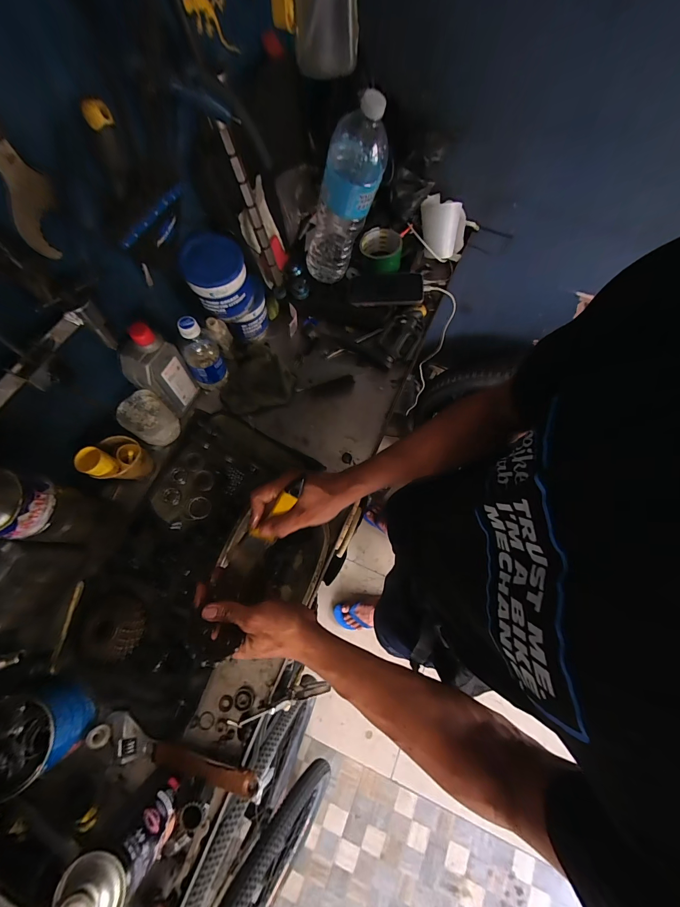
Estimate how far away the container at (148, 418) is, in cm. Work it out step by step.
Opposite edges: (125, 398), (172, 443)
Real span ≈ 11.3 cm
Span in the image = √((172 − 125)² + (443 − 398)²) = 65 px
Focal length ≈ 330 px
Depth = focal length × real span / span in the image = 330 × 11.3 / 65 = 57.4 cm
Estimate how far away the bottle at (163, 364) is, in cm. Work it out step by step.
Opposite edges: (125, 342), (196, 398)
Real span ≈ 15.4 cm
Span in the image = √((196 − 125)² + (398 − 342)²) = 90 px
Depth = focal length × real span / span in the image = 330 × 15.4 / 90 = 56.5 cm
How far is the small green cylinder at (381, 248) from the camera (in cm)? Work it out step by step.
Opposite edges: (378, 227), (378, 273)
Real span ≈ 9.5 cm
Span in the image = 273 − 227 = 46 px
Depth = focal length × real span / span in the image = 330 × 9.5 / 46 = 68.2 cm
